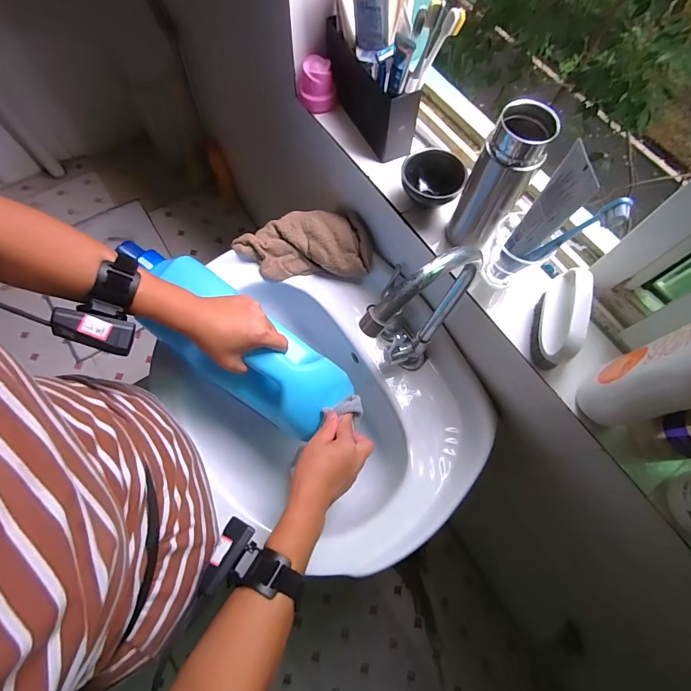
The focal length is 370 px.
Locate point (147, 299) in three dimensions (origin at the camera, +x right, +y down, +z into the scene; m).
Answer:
(-0.210, -0.049, 0.390)

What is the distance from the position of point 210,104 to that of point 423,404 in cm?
133.2

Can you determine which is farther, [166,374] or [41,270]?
[166,374]

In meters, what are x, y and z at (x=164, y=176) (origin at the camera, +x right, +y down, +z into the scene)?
(-0.744, -0.696, 1.527)

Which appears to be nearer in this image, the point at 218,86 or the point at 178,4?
the point at 178,4

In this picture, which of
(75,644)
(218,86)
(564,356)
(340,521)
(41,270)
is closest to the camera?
(75,644)

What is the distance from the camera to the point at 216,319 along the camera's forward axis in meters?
0.428

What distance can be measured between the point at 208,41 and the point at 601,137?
198.4 centimetres

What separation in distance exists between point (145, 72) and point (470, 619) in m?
2.023

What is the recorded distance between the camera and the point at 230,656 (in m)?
0.311

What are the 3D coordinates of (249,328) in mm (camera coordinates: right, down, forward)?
(-114, -20, 436)

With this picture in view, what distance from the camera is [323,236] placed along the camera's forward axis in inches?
24.76

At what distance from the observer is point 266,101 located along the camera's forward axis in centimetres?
134.1

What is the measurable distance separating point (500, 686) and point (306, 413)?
45.32 inches

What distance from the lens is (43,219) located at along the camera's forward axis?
334 mm

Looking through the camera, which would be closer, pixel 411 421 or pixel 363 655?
pixel 411 421

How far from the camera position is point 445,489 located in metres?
0.527

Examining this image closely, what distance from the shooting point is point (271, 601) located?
343 millimetres

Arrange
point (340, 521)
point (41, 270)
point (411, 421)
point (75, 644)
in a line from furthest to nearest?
point (411, 421)
point (340, 521)
point (41, 270)
point (75, 644)

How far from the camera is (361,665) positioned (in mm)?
1105

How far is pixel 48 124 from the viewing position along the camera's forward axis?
4.291 ft

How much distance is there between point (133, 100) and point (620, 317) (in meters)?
1.593

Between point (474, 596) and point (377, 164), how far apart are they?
1232 millimetres
